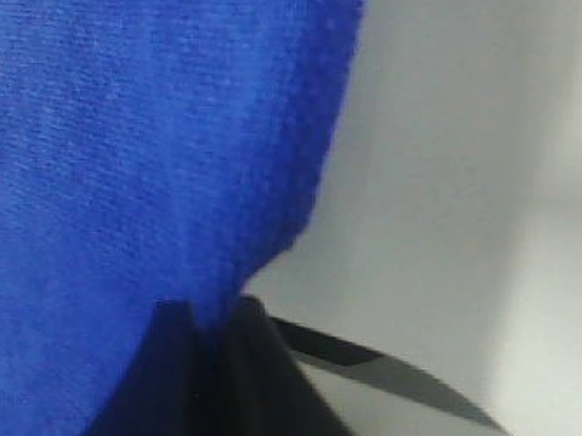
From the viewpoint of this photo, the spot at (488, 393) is 178 mm away.
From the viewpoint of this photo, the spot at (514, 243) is 163 mm away.
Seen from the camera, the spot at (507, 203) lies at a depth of 160 mm.
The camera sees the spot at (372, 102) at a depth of 164 mm.
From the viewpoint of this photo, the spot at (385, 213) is 172 mm away.
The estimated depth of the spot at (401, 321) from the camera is 181 mm.
